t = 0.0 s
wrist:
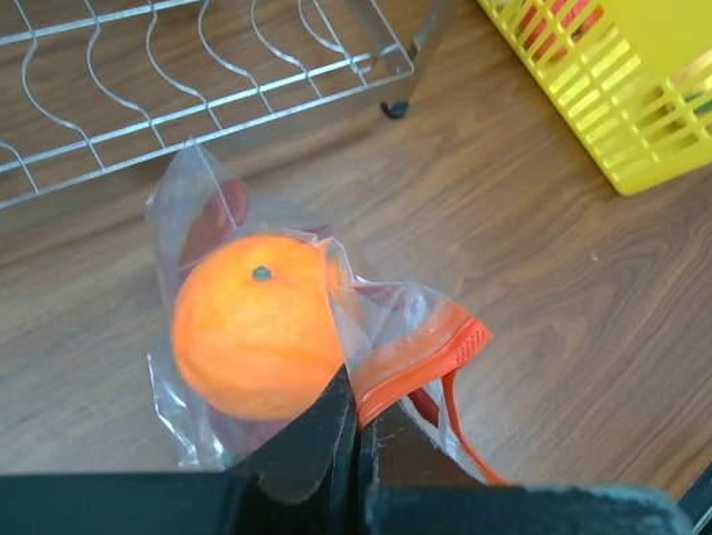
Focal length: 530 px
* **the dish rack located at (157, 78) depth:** 41 cm
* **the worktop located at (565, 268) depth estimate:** 45 cm
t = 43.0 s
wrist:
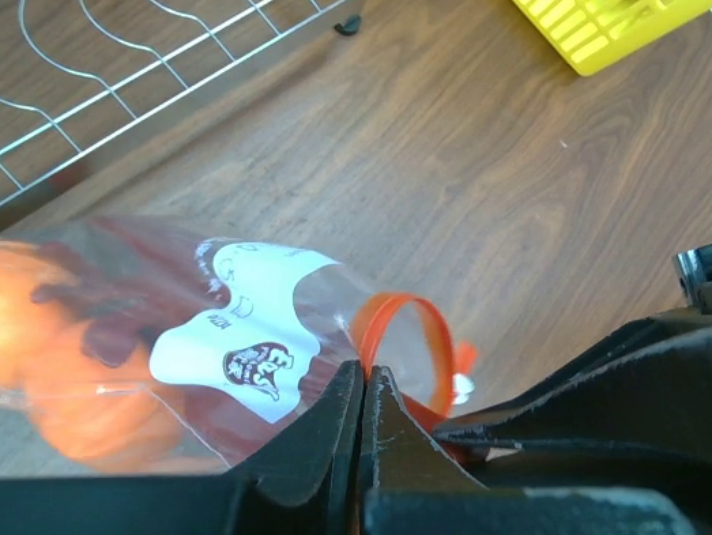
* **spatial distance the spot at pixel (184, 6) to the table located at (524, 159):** 30 cm
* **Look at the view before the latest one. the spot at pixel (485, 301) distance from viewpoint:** 43 cm
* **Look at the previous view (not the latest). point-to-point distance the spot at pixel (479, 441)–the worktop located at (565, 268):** 17 cm
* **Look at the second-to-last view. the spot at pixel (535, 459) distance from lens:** 40 cm
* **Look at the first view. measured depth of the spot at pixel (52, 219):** 37 cm
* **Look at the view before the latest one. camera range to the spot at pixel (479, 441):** 39 cm
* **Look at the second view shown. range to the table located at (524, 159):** 47 cm
